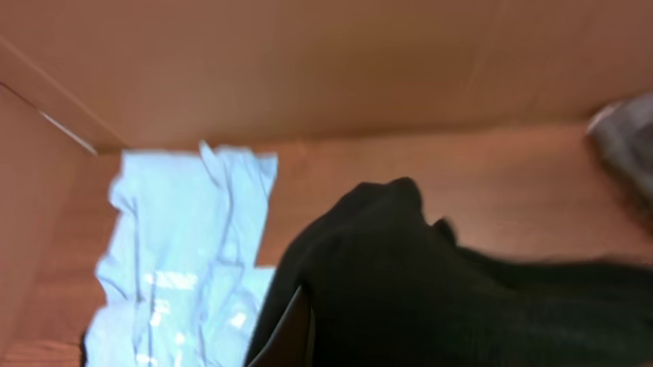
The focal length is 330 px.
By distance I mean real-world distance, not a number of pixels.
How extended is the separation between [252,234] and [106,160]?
0.389 m

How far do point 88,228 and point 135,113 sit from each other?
245 millimetres

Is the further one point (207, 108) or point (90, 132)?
point (90, 132)

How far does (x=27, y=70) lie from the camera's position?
51.1cm

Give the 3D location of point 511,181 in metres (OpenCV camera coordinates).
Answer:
(0.335, -0.004, 0.601)

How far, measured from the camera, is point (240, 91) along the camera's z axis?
21.92 inches

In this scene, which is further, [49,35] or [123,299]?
[123,299]

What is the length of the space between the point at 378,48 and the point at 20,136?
63.7cm

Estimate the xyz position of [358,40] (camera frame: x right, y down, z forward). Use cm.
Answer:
(4.4, -20.5, 47.0)

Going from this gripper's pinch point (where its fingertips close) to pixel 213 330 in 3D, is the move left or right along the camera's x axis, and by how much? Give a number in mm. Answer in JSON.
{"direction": "left", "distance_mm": 175}

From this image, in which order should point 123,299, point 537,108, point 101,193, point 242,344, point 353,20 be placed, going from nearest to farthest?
point 353,20
point 242,344
point 123,299
point 537,108
point 101,193

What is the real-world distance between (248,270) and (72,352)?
308 mm

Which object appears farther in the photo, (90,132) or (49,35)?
(90,132)

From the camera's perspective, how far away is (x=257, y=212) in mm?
612

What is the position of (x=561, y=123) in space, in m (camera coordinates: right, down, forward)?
(0.460, -0.119, 0.646)

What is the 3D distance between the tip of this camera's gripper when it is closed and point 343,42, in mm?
446

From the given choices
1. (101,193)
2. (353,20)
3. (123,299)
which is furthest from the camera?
(101,193)

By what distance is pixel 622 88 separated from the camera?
1.900 feet

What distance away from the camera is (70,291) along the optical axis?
581 millimetres

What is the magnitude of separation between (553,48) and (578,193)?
0.256m

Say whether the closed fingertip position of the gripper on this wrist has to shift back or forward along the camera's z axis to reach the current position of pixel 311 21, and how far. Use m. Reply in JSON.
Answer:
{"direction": "forward", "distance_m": 0.345}

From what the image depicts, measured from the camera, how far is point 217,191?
621 mm

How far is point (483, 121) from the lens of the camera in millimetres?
648

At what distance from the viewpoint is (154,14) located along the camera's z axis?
1.392ft

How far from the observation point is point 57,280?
1.945 ft

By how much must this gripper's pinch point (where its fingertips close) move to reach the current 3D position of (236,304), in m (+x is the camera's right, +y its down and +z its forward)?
(-0.146, 0.158, 0.434)

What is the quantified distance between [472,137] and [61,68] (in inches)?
28.20
